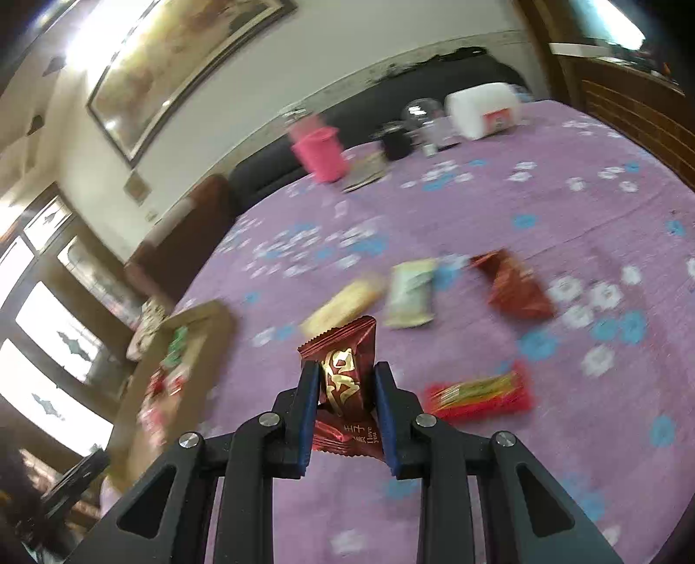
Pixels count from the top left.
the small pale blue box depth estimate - No small pale blue box in view
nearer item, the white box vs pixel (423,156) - The white box
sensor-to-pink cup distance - 46.1 centimeters
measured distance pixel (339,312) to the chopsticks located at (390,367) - No chopsticks in this image
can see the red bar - 1
